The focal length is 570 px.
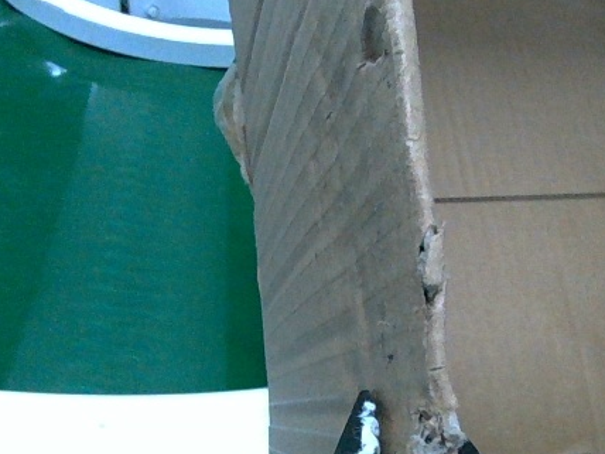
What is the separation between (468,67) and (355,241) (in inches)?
10.09

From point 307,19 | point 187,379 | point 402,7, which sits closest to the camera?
point 402,7

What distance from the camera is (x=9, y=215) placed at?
562mm

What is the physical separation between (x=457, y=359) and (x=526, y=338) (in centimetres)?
4.4

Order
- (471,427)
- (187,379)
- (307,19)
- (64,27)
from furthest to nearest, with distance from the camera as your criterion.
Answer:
1. (64,27)
2. (187,379)
3. (471,427)
4. (307,19)

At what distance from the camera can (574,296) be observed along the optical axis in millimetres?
296

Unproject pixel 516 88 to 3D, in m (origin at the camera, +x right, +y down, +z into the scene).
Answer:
(0.124, -0.080, 0.329)

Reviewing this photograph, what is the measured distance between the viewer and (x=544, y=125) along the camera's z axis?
326 mm

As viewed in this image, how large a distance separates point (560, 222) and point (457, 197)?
0.210 ft

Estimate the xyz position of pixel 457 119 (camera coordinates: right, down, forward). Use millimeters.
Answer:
(85, -59, 314)

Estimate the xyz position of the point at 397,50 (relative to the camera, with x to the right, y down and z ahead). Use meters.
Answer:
(0.013, -0.023, 0.077)

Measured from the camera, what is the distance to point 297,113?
13.5 centimetres

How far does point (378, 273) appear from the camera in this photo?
0.291 feet

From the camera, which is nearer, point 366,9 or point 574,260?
point 366,9

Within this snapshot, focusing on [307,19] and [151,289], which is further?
[151,289]

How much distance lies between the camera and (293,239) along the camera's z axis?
15.2 centimetres

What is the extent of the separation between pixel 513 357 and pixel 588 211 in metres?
0.10

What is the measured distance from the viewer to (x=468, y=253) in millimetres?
289

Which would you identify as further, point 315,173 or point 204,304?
point 204,304

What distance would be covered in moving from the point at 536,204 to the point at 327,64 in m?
0.24

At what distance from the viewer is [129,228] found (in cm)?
58.0

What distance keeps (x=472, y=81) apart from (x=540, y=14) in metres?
0.07

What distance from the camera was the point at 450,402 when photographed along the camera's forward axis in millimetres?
74
